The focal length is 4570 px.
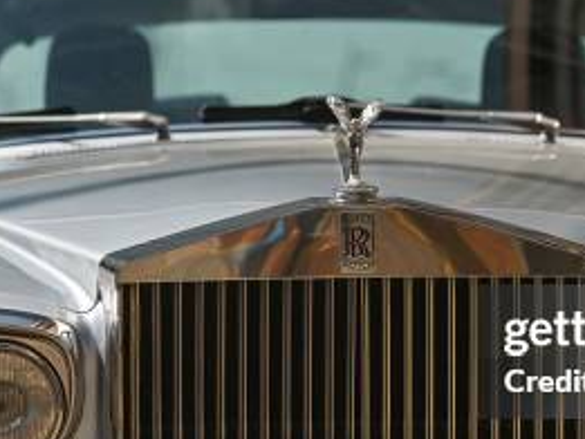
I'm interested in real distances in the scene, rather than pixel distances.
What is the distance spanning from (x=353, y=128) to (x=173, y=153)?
1.17 metres

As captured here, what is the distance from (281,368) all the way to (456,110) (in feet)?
7.28

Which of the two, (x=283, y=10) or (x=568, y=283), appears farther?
(x=283, y=10)

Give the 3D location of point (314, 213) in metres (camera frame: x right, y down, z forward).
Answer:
(0.03, -0.01, 5.98)

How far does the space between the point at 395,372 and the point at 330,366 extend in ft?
0.28

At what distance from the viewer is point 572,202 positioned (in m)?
6.76

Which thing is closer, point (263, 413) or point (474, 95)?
point (263, 413)

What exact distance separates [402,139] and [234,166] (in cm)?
65

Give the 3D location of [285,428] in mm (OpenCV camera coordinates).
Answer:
(-9, 272, 5945)

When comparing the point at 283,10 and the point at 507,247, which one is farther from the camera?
the point at 283,10

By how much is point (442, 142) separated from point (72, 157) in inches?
24.7

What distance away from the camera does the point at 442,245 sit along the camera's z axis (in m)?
5.95

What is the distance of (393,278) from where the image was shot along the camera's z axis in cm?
592

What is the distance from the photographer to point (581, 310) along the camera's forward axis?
6038 mm

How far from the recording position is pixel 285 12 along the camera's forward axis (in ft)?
28.3

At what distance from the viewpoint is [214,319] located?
5.94 meters

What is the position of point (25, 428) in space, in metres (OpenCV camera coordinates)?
(-0.35, 0.27, 5.96)

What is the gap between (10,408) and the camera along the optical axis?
5.97 metres

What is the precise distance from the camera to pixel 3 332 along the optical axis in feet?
19.4

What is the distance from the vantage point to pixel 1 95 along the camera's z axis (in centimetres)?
824

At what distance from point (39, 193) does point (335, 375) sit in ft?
3.75
